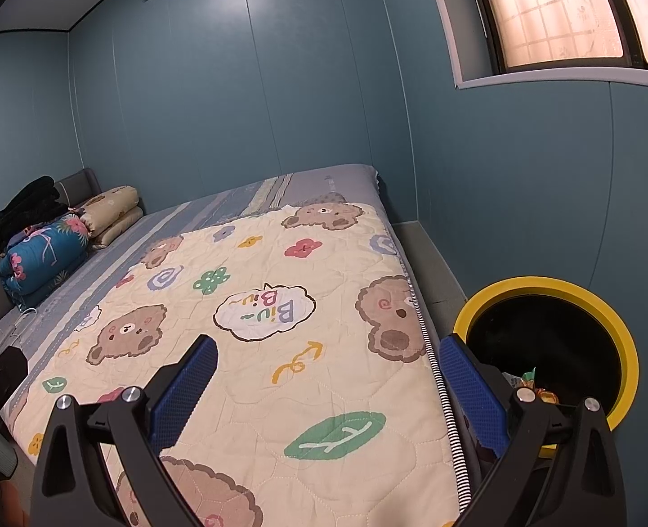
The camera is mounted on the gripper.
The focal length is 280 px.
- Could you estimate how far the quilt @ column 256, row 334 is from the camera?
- 42.2 cm
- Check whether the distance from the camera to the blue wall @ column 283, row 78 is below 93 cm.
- no
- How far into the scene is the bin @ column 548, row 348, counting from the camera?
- 32.0 cm
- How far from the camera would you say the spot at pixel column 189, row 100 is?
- 149.5 cm
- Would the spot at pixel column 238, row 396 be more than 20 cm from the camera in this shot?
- yes
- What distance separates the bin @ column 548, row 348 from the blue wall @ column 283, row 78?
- 181.2 cm
